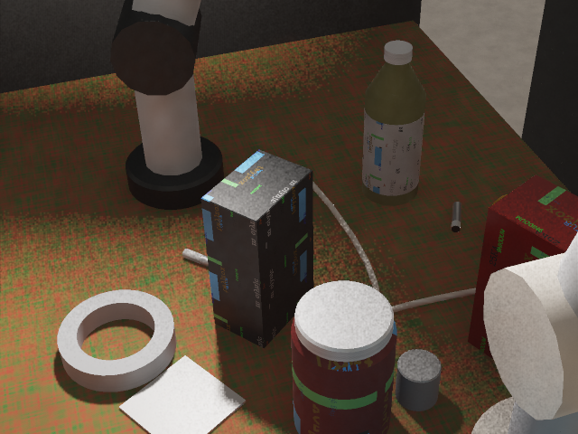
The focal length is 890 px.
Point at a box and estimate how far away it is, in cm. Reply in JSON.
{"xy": [259, 245], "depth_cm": 79.3}
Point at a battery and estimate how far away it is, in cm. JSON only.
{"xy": [195, 257], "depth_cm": 96.9}
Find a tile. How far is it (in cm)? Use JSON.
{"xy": [182, 401], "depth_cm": 82.6}
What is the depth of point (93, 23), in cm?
123.5
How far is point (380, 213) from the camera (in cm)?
103.3
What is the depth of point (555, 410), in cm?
58.7
